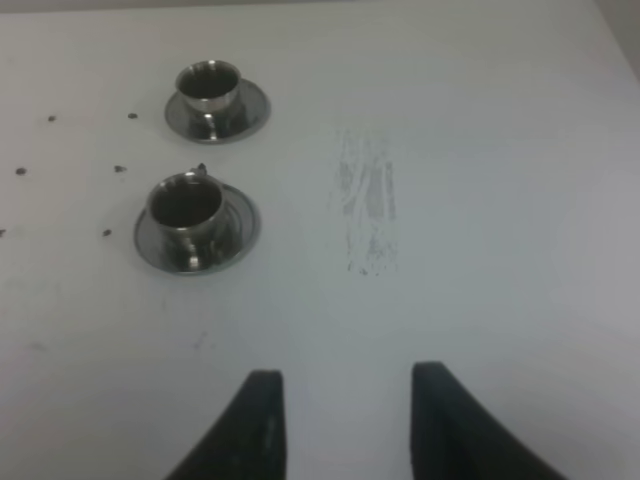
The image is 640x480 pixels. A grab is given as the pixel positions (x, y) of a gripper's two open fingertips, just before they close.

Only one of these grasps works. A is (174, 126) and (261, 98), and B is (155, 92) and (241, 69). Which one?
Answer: A

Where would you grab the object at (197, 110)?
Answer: [[168, 117], [261, 93]]

